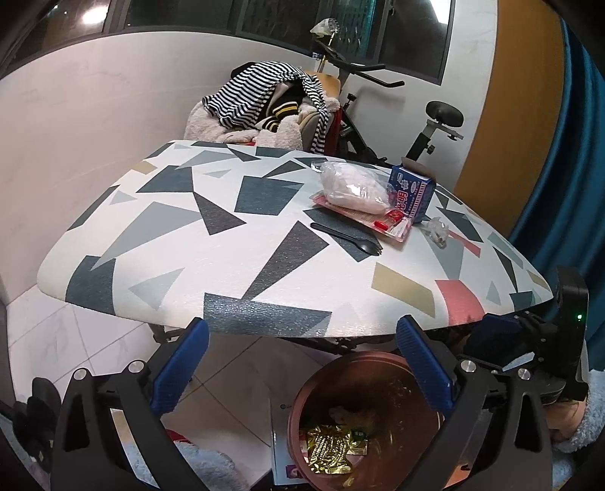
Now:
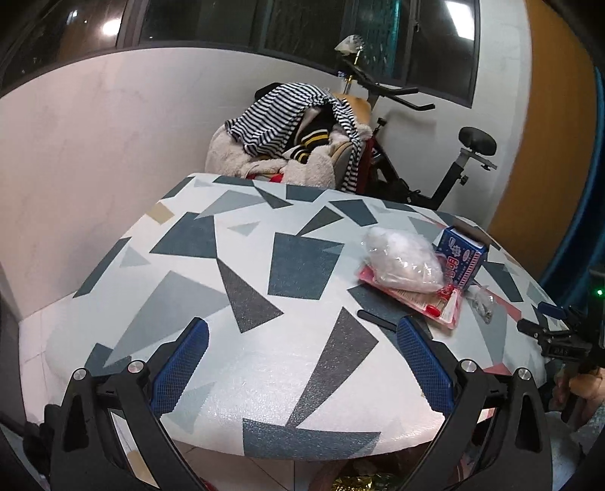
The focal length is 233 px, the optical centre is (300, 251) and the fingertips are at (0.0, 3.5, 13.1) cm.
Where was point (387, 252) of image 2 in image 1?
[334, 174]
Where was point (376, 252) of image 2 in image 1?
[325, 175]
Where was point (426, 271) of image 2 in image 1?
[370, 190]
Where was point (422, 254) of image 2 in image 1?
[367, 178]
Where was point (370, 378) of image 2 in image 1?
[320, 268]
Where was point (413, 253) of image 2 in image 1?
[358, 176]
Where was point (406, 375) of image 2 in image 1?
[355, 271]
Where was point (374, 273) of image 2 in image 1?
[326, 197]
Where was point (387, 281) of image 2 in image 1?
[335, 198]
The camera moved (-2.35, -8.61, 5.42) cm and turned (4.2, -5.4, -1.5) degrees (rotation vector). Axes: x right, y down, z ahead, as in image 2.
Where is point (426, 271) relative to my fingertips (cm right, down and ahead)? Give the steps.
In image 1: (370, 190)
Lens distortion: too large to triangulate
Estimated depth ≈ 25.3 cm
Right of the camera ≈ 15.3 cm
Down from the camera ≈ 2.5 cm
Offset = (right, down, depth) − fingertips = (15.3, 2.5, 25.3) − (0.0, 3.5, 13.1) = (15.3, -1.0, 12.2) cm
Would the fingertips close on that exact spot? no
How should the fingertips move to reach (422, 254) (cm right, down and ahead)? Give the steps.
In image 1: (367, 178)
Lens distortion: too large to triangulate
Estimated depth ≈ 26.3 cm
Right of the camera ≈ 15.2 cm
Down from the camera ≈ 0.4 cm
Offset = (right, down, depth) − fingertips = (15.2, 0.4, 26.3) − (0.0, 3.5, 13.1) = (15.2, -3.1, 13.2) cm
Would the fingertips close on that exact spot? no
